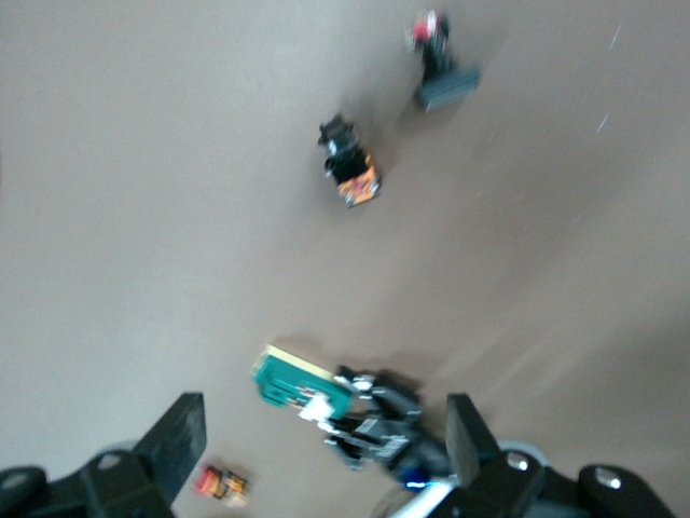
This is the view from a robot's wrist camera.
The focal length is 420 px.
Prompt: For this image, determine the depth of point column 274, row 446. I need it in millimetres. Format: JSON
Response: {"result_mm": 600}

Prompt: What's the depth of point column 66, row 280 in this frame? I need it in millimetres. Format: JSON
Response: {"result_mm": 469}

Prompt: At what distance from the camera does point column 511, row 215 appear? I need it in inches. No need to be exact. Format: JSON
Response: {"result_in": 16}

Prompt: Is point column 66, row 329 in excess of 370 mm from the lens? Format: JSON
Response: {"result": true}

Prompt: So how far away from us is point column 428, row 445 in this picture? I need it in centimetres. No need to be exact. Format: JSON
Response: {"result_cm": 50}

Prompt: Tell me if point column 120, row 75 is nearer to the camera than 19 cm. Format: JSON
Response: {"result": false}

